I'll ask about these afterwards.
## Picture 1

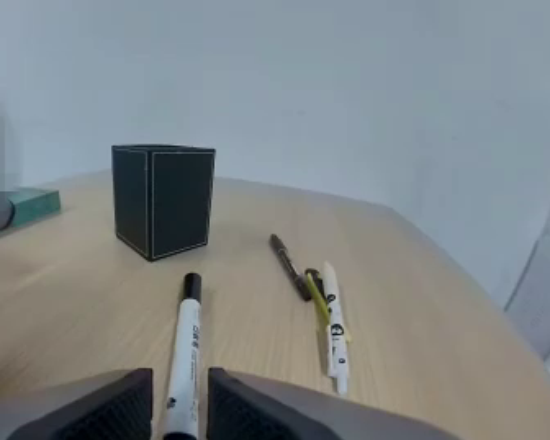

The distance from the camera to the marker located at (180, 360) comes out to 122 millimetres.
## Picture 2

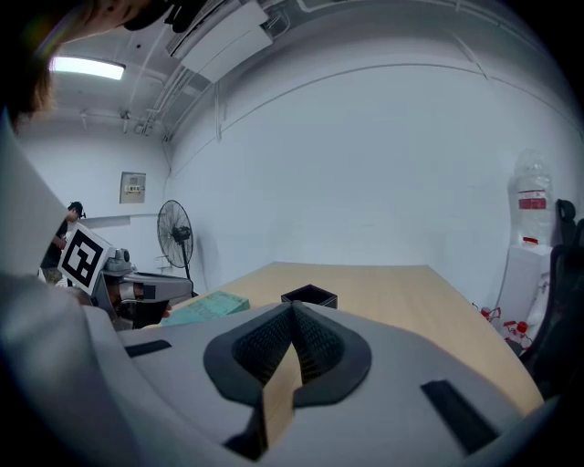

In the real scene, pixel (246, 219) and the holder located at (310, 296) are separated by 939 millimetres, point to point.
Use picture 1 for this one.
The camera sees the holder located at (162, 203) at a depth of 227 millimetres.
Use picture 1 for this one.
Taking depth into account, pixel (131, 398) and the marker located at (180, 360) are 57 millimetres apart.
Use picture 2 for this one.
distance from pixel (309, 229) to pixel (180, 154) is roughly 2493 millimetres
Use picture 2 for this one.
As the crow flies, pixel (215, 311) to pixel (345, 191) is 813 millimetres.
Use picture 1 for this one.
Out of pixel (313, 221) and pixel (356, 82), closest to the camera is pixel (313, 221).
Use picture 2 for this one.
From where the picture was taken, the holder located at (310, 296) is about 326 millimetres away.
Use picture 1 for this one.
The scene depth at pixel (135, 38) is 697 millimetres.
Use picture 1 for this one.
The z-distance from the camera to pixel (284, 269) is 288 millimetres.
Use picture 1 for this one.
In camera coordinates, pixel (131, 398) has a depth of 67 millimetres.
